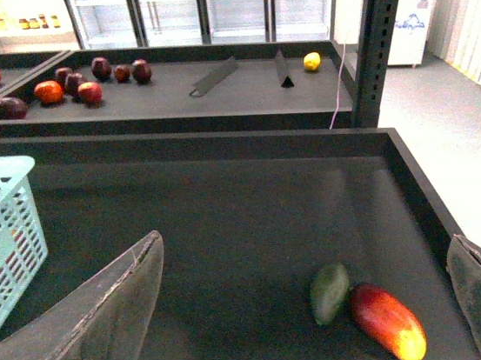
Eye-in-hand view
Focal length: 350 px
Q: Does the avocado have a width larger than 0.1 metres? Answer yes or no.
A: no
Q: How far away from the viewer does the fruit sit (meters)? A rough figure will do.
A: Depth: 0.46 metres.
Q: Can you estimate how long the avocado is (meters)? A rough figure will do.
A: Somewhere around 0.09 metres.
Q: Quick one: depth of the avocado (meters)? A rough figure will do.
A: About 0.50 metres from the camera.
